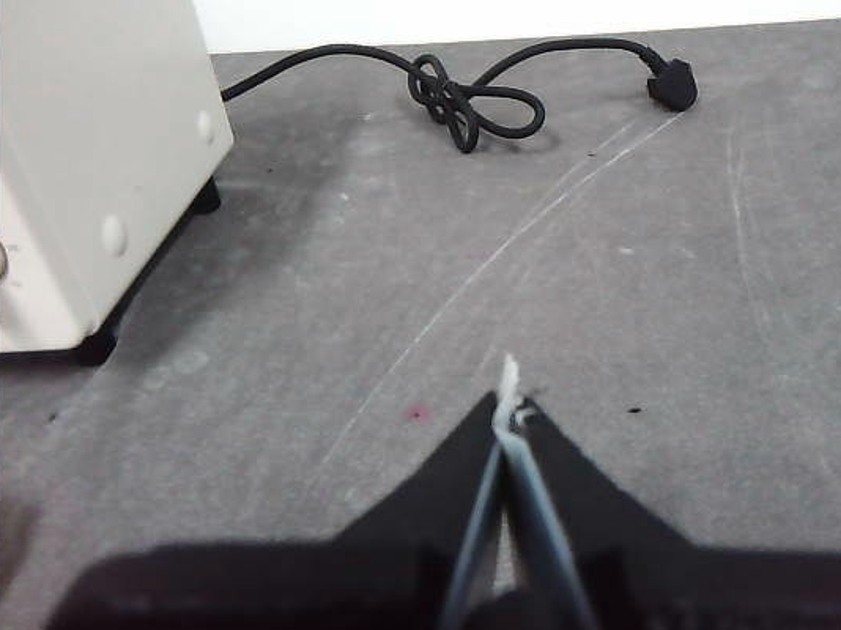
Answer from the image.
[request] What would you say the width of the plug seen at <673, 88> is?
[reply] 0.036 m
